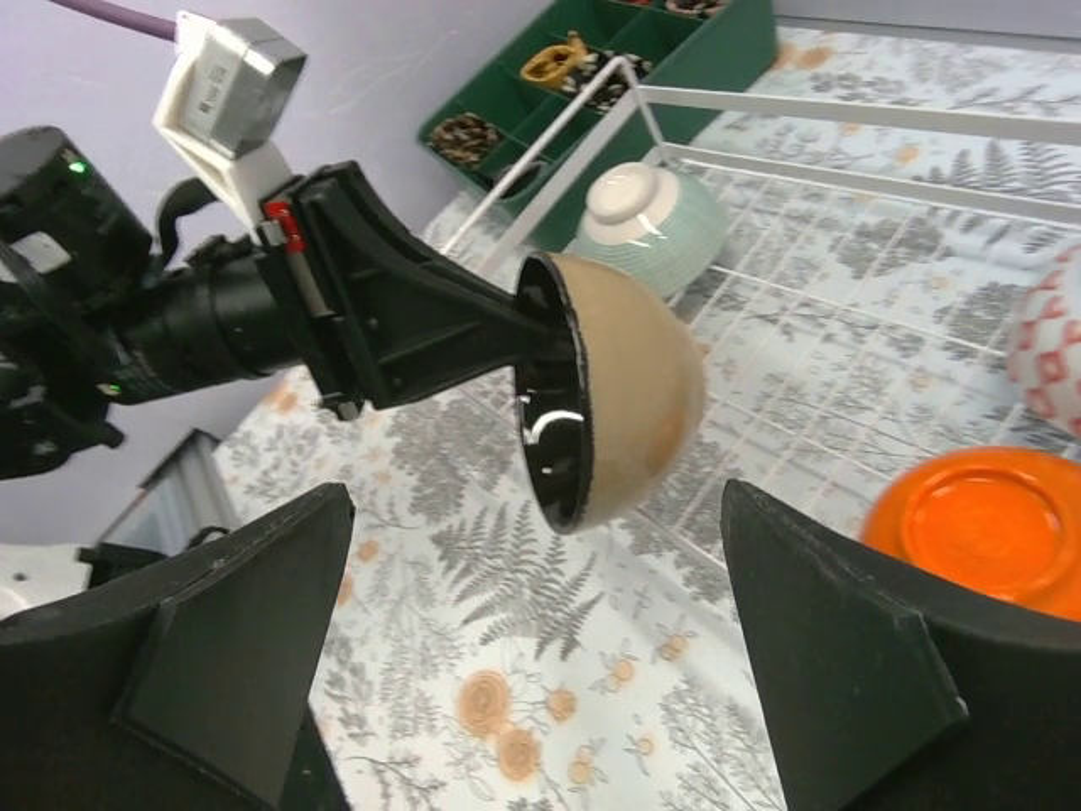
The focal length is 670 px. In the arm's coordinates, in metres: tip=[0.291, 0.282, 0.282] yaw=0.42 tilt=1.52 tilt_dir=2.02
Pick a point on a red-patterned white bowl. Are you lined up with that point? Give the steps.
Red-patterned white bowl: at (1044, 338)
Where the gripper would land, going straight down: (794, 722)
Error right in the image ≈ 0.153 m
Error up in the image ≈ 0.123 m
Image right, in the arm's axes = (cos(yaw), sin(yaw)) = (cos(0.42), sin(0.42)) = (0.913, 0.408)
Image up, in the arm's axes = (-sin(yaw), cos(yaw)) = (-0.408, 0.913)
Move = error right × image right + error up × image up = 0.153 × (0.913, 0.408) + 0.123 × (-0.408, 0.913) = (0.090, 0.175) m
Target = tip + move = (0.291, 0.282) + (0.090, 0.175) = (0.381, 0.457) m
Length of the move = √(0.090² + 0.175²) = 0.197 m
Lined up (within 0.02 m)? 0.197 ≥ 0.02, so no
